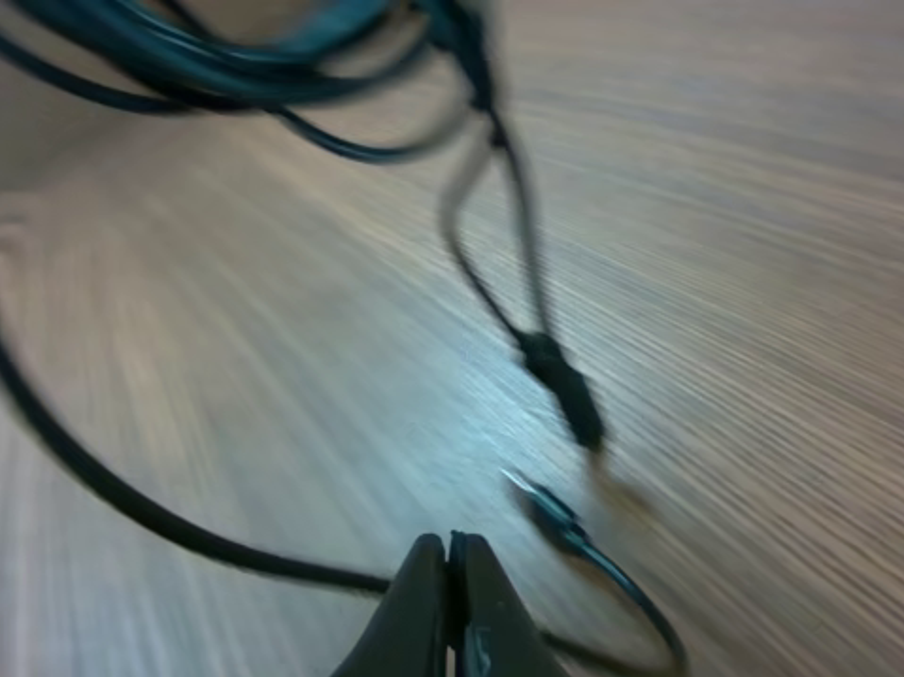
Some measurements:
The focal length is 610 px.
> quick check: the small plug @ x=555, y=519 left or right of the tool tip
right
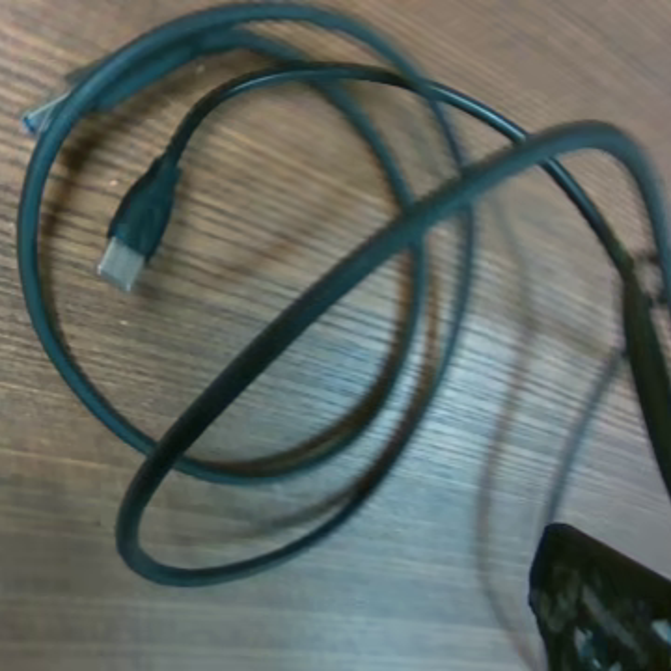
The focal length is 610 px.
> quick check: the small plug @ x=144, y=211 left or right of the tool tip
left
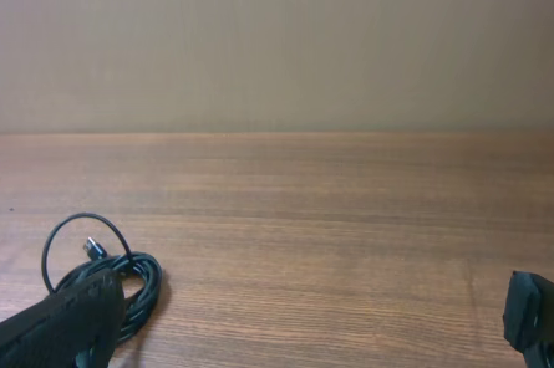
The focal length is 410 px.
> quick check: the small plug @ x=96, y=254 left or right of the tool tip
left
